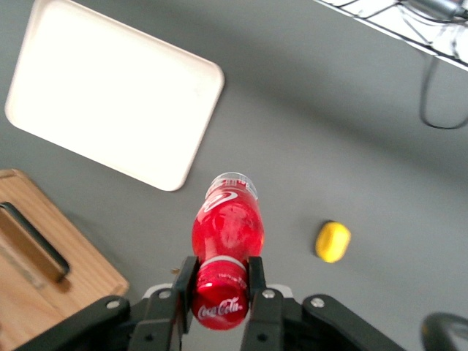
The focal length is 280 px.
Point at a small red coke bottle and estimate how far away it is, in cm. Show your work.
Position in the image: (227, 227)
Edges: (194, 251), (260, 251)
Size in pixels = 260 − 194 = 66 px
True size ≈ 3.9 cm
Depth = focal length × true size / size in pixels = 280 × 3.9 / 66 = 16.5 cm
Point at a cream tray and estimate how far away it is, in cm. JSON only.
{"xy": [110, 110], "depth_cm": 55.6}
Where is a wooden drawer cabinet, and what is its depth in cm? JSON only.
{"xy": [33, 248], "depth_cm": 47.8}
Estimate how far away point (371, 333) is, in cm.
8.5
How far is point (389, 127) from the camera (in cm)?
54.5
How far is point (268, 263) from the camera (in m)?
0.595
